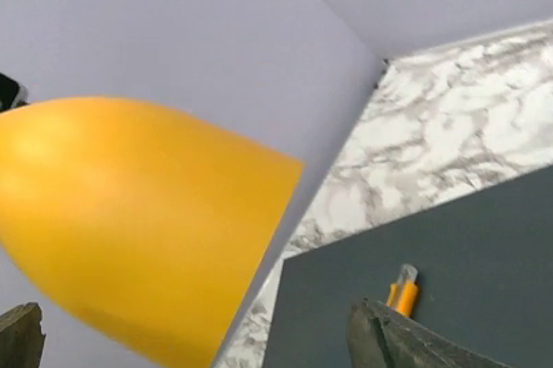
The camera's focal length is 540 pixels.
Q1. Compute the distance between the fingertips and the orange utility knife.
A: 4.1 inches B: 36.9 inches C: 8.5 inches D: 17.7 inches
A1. D: 17.7 inches

